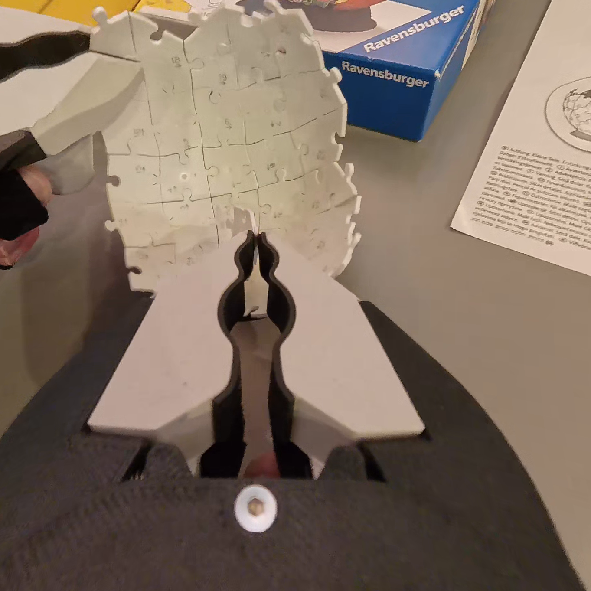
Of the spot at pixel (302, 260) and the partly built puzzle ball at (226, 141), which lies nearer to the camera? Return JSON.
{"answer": "spot at pixel (302, 260)"}
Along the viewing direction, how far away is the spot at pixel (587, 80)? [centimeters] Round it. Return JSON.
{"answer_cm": 20}
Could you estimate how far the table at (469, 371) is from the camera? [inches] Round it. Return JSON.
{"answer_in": 7}
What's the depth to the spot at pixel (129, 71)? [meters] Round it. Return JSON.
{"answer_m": 0.13}
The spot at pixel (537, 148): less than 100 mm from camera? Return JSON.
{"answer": false}
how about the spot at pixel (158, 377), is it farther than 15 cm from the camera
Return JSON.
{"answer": false}
